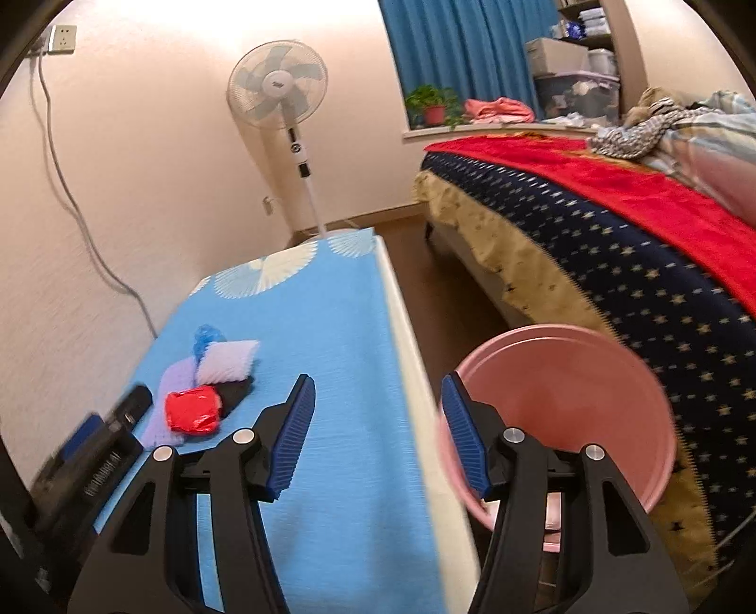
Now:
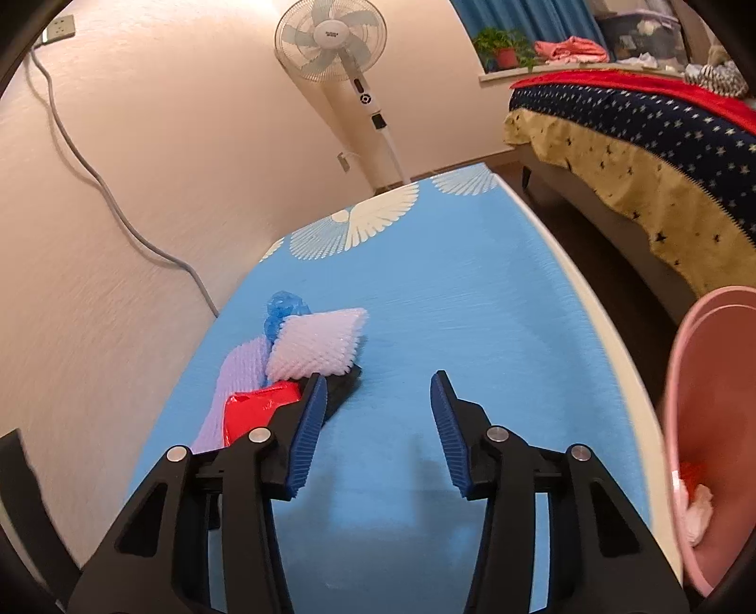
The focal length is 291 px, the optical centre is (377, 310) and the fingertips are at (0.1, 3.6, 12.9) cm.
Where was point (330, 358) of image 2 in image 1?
[235, 370]
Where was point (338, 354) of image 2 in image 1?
[239, 368]
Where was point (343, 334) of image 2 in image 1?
[243, 355]
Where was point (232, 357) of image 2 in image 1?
[171, 369]
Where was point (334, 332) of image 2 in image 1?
[239, 354]
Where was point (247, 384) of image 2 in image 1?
[182, 387]
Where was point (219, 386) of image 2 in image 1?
[161, 389]
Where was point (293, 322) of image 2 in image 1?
[214, 346]
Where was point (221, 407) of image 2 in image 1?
[163, 403]
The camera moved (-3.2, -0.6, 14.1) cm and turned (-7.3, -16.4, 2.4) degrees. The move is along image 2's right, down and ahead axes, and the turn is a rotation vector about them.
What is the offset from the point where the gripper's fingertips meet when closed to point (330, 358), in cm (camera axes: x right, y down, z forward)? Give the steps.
Same point in image 1: (235, 370)
Lens distortion: too large to triangulate
Estimated depth ~ 20.2 cm
Right of the camera ~ -3.4 cm
Down from the camera ~ 3.4 cm
From the fingertips = (right, down, depth) - fingertips = (-3.4, 3.4, 20.2) - (0.1, 3.6, 12.9) = (-3.5, -0.2, 7.3) cm
Between the fingers? no
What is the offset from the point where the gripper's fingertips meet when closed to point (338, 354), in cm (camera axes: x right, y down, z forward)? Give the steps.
Same point in image 1: (239, 368)
Lens distortion: too large to triangulate
Estimated depth ~ 20.4 cm
Right of the camera = (x - centre x) * depth / focal length = (338 - 377) * 20.4 / 291 = -2.7 cm
Down from the camera = (y - centre y) * depth / focal length = (354 - 310) * 20.4 / 291 = 3.1 cm
From the fingertips = (right, down, depth) - fingertips = (-2.7, 3.1, 20.4) - (0.1, 3.6, 12.9) = (-2.8, -0.5, 7.5) cm
Between the fingers? no
